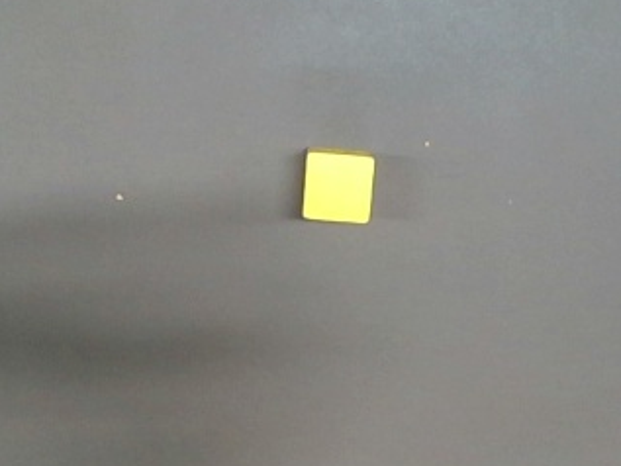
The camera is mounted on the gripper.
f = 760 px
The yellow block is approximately two inches in width.
